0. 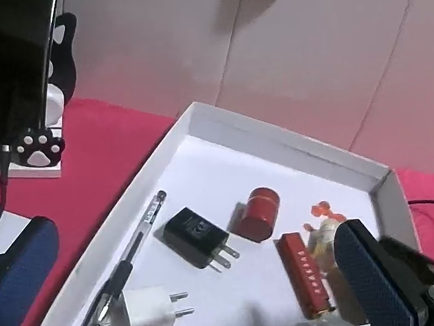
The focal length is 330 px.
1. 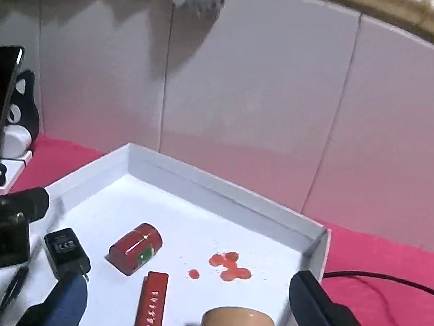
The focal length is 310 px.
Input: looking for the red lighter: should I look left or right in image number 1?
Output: left
